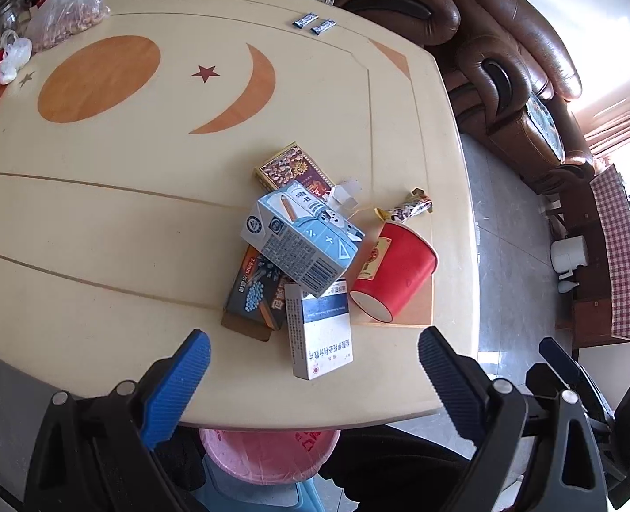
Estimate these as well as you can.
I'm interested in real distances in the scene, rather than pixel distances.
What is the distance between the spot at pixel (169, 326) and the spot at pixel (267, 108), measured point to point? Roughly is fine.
About 27 centimeters, straight-line.
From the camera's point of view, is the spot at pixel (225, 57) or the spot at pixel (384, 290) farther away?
My answer is the spot at pixel (225, 57).
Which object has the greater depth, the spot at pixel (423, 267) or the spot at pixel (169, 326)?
My answer is the spot at pixel (423, 267).
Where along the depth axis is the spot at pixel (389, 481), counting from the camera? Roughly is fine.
Roughly 34 centimeters from the viewpoint.
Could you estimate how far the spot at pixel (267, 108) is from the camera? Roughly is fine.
It's 30 centimeters away.
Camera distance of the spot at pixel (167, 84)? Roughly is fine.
Looks like 26 centimeters.
